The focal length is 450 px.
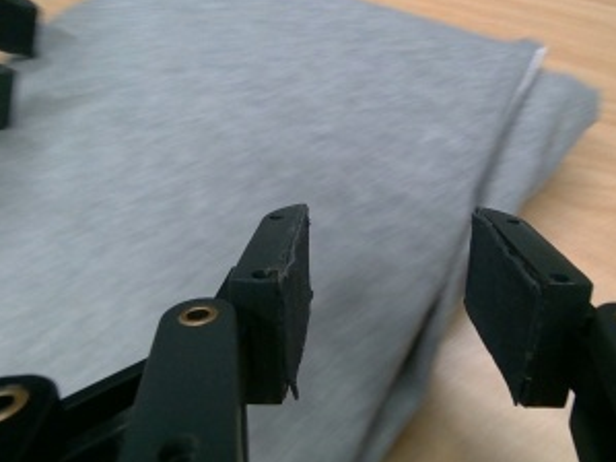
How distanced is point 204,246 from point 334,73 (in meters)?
0.089

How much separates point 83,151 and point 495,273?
157 mm

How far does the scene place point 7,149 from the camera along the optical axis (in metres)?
0.183

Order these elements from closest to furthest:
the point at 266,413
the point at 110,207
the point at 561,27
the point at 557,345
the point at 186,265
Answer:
the point at 557,345, the point at 266,413, the point at 186,265, the point at 110,207, the point at 561,27

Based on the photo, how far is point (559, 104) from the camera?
152 millimetres

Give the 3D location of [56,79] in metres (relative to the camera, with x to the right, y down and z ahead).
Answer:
(-0.106, -0.064, 0.200)

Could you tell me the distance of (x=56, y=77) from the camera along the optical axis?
0.201m

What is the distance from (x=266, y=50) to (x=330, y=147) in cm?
6.2

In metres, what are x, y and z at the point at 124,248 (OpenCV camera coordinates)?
(-0.057, 0.005, 0.146)

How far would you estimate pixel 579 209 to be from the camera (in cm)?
15.2

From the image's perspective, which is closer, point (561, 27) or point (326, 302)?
point (326, 302)

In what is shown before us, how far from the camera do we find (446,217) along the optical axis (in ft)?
0.427

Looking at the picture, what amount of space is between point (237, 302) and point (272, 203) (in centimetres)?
7.8

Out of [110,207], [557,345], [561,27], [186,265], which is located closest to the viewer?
[557,345]

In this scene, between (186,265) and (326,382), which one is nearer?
(326,382)

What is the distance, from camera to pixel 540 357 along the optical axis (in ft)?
0.230

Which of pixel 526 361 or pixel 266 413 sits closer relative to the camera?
pixel 526 361

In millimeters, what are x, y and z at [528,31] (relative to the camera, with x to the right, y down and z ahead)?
(108, -98, 209)

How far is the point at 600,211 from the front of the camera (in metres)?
0.151

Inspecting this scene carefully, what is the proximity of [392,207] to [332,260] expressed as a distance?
0.086ft

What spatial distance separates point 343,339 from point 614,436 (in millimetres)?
63

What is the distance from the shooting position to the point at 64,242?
6.00 inches

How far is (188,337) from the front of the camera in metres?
0.065
